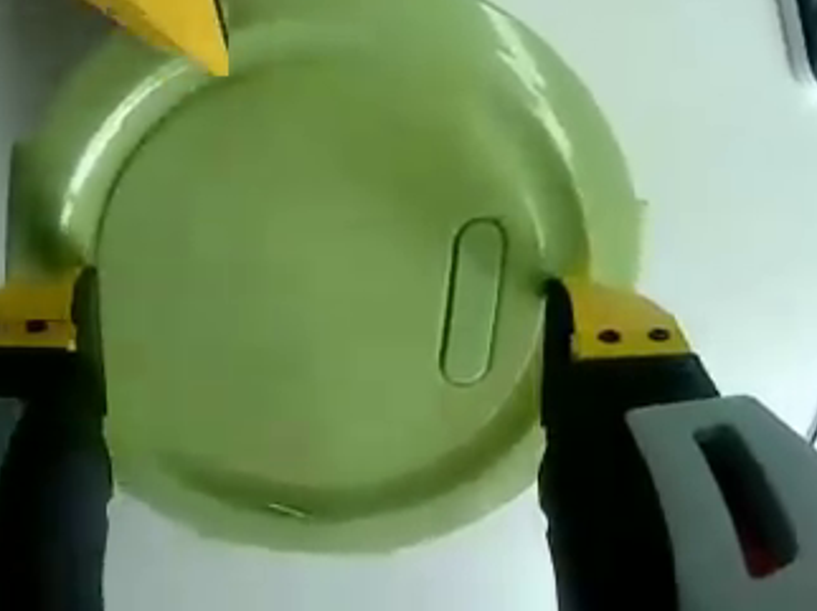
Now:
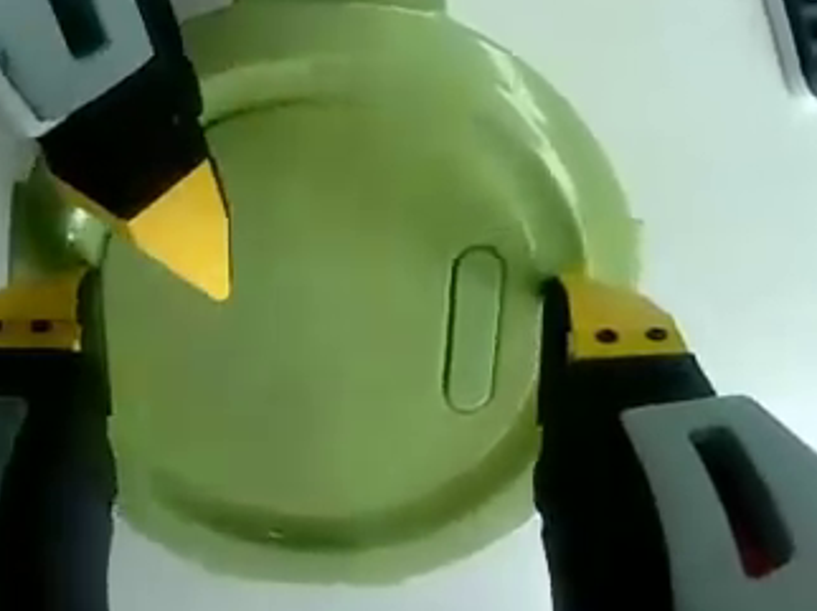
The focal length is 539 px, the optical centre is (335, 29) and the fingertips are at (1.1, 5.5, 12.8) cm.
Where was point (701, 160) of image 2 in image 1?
[703, 141]
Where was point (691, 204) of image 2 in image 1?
[692, 184]
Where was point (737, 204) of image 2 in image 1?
[739, 187]
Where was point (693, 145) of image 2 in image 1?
[695, 126]
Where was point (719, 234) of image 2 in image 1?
[721, 216]
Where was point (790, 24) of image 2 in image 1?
[799, 9]
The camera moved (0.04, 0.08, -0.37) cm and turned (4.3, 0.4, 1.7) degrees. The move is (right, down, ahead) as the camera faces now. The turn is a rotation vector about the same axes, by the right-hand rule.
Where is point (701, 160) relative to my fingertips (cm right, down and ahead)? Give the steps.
Match in image 1: (703, 141)
Lens distortion: too large to triangulate
Depth ≈ 19.4 cm
Right of the camera ≈ 16.2 cm
Down from the camera ≈ 5.8 cm
Offset = (right, down, depth) - fingertips = (16.2, 5.8, 19.4) - (1.1, 5.5, 12.8) = (15.1, 0.3, 6.6) cm
Would closing now pinch that exact spot? no
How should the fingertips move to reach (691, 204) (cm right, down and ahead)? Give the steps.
Match in image 1: (692, 184)
Lens distortion: too large to triangulate
Depth ≈ 18.8 cm
Right of the camera ≈ 15.4 cm
Down from the camera ≈ 7.6 cm
Offset = (right, down, depth) - fingertips = (15.4, 7.6, 18.8) - (1.1, 5.5, 12.8) = (14.3, 2.1, 6.0) cm
Would closing now pinch that exact spot? no
